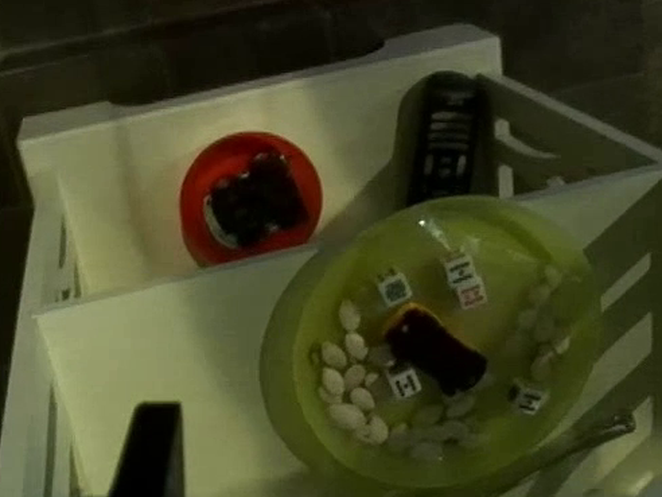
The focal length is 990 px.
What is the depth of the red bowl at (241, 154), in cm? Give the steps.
Actual span ≈ 11.8 cm
Opposite edges: (180, 209), (319, 178)
Apparent span = √((319 − 180)² + (209 − 178)²) = 142 px
Distance from the camera = focal length × actual span ÷ apparent span = 990 × 11.8 ÷ 142 = 82.3 cm
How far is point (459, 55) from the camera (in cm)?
82.6
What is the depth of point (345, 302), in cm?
55.6
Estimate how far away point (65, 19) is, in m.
0.97
